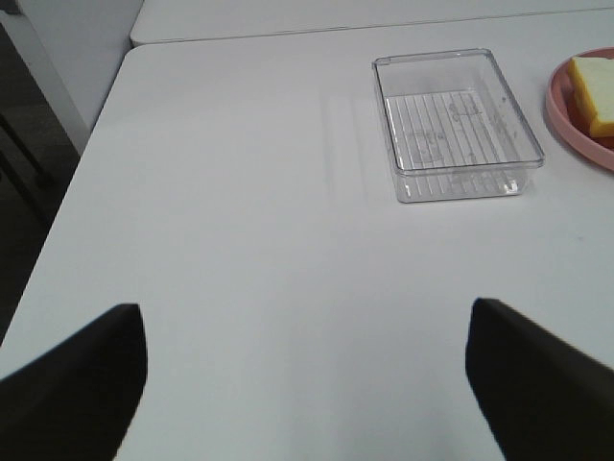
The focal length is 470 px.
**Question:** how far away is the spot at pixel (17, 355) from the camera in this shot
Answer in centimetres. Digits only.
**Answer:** 38.8

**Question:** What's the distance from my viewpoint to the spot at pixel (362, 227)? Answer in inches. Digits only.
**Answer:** 17.8

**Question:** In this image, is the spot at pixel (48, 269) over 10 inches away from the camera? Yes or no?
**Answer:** Yes

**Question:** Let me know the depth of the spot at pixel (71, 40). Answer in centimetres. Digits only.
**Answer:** 54.0

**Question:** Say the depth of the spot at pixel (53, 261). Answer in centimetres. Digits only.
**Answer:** 44.8

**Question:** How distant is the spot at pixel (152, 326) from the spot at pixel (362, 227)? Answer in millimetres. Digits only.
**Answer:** 206

